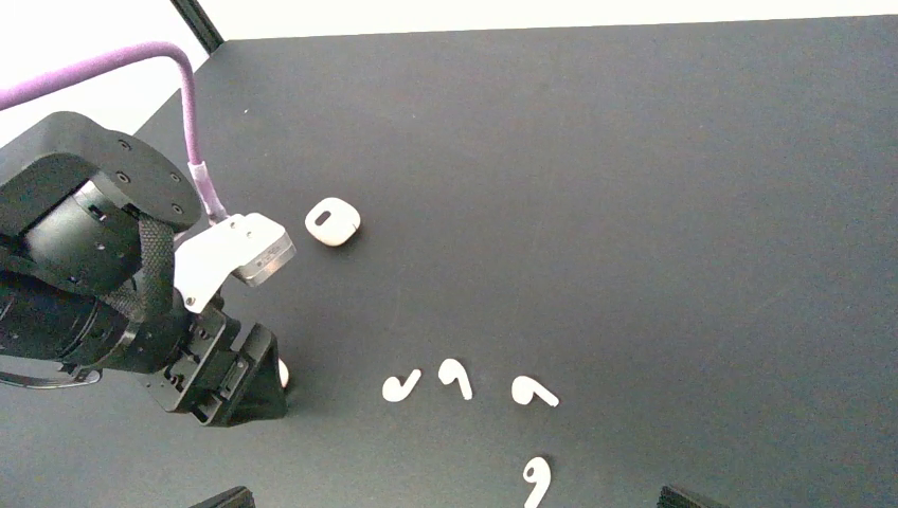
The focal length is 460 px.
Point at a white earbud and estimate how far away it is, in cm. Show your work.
Pixel: (525, 386)
Opposite edges: (511, 389), (549, 392)
Size in pixels = sqrt((549 - 511)^2 + (392 - 389)^2) = 38 px
Actual size: about 2.6 cm
Distance from the camera = focal length * actual size / size in pixels = 460 * 2.6 / 38 = 31.5 cm
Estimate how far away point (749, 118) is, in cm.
41.0
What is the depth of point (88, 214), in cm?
19.5
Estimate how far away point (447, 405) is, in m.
0.329
